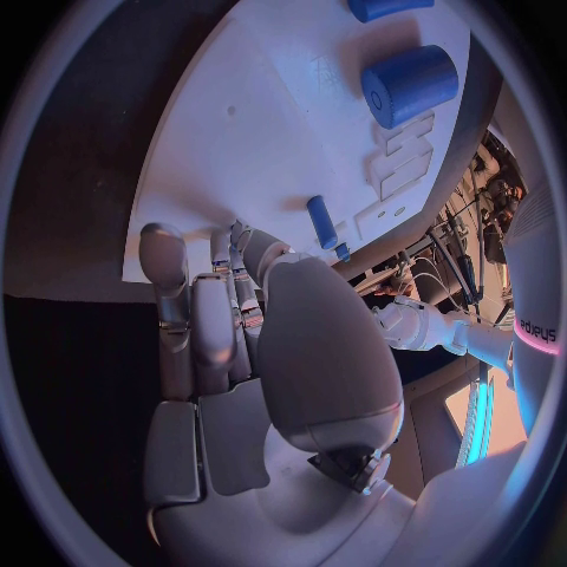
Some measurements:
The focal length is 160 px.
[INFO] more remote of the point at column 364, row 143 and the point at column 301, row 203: The point at column 301, row 203.
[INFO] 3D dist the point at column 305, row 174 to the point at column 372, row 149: 69mm.
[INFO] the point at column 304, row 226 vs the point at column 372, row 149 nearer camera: The point at column 372, row 149.
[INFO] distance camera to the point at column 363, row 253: 406mm.
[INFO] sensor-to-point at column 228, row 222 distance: 140mm.
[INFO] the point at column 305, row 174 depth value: 123mm.
